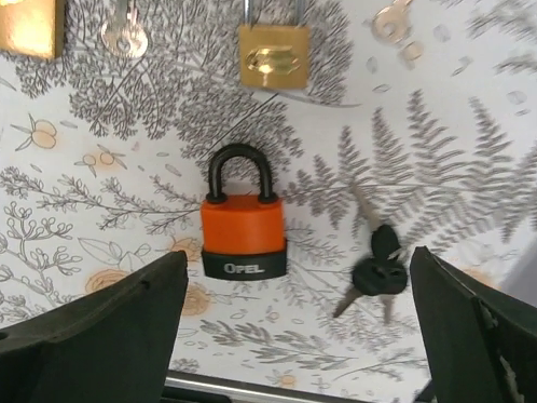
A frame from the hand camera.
What's the horizontal offset of the padlock at (244, 229) from the tool tip in this view, in cm?
Answer:
left 2.8 centimetres
fingers to the key at (124, 37) how far
Report lengths in cm.
Answer:
12.4 centimetres
How far forward must the end effector still travel before its fingertips draw level with the padlock at (244, 229), in cm?
Answer:
4.5 centimetres
